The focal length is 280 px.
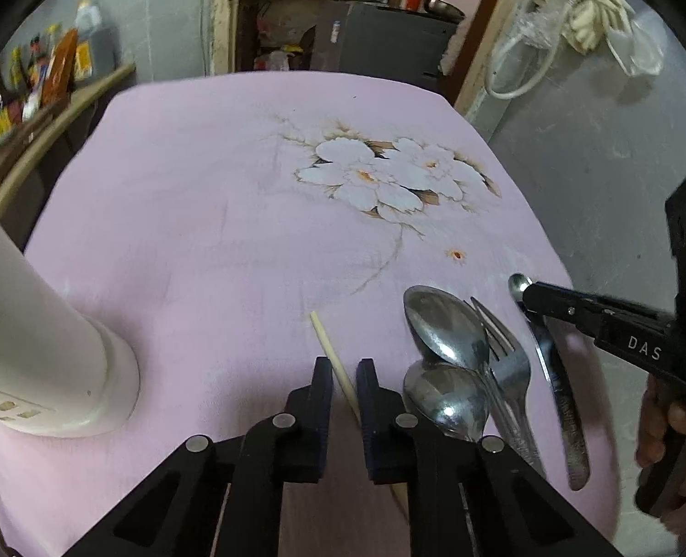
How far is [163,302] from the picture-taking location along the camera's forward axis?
12.6cm

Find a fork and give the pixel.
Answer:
(509,356)

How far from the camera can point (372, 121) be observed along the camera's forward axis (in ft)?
0.866

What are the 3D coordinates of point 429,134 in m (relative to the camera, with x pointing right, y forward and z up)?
(0.095, 0.271, 0.160)

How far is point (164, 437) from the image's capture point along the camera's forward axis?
0.302ft

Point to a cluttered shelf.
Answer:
[37,91]

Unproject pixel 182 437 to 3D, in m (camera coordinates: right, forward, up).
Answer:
(-0.071, 0.094, -0.068)

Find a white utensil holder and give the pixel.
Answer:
(42, 343)

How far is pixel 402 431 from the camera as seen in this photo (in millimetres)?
70

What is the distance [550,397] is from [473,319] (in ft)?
0.244

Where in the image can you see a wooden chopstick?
(332, 359)

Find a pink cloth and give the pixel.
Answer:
[211, 233]

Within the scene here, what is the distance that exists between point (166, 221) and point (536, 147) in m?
0.860

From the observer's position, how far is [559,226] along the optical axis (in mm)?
566

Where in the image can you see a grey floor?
(600, 183)

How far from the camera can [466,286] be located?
0.527 feet

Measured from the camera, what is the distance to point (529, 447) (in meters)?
0.109

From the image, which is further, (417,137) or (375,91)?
(375,91)

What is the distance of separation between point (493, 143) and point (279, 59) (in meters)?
1.204

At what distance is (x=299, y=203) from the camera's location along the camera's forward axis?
178 mm

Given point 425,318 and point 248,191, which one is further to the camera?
point 248,191

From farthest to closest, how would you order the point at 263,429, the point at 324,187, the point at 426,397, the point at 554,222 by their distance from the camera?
1. the point at 554,222
2. the point at 324,187
3. the point at 426,397
4. the point at 263,429

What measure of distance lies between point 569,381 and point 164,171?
1.075 feet
